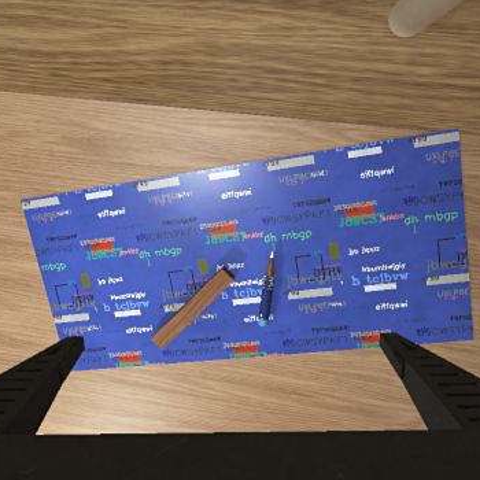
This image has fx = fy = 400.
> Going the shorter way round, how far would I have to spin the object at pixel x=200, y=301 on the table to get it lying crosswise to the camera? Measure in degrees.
47 deg.
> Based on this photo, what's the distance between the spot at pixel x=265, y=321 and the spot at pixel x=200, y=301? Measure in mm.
82 mm.
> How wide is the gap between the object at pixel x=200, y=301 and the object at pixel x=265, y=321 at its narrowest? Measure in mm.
34 mm.
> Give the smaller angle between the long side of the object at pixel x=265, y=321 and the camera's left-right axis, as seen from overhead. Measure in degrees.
84 deg.
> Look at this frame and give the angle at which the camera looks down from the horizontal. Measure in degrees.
72 deg.
